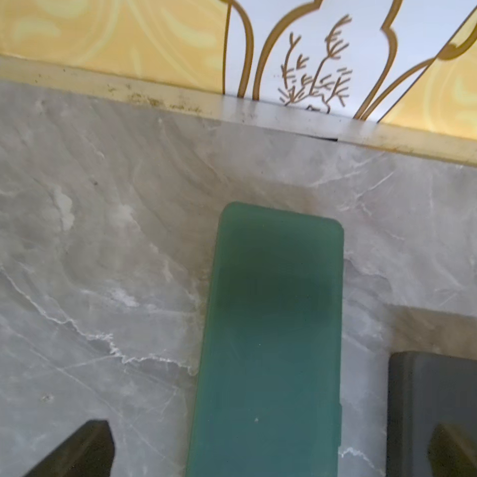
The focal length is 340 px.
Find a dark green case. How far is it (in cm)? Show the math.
Pixel: (264, 442)
Opposite edges: (198, 380), (338, 398)
Size in the image = sqrt((338 - 198)^2 + (398 - 380)^2) = 141 px
Physical size ≈ 6.8 cm
Depth = focal length * physical size / size in the image = 340 * 6.8 / 141 = 16.4 cm
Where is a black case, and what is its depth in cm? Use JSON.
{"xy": [471, 393], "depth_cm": 17.7}
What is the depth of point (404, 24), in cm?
18.5
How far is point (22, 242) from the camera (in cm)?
17.6
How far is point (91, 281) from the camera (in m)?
0.178
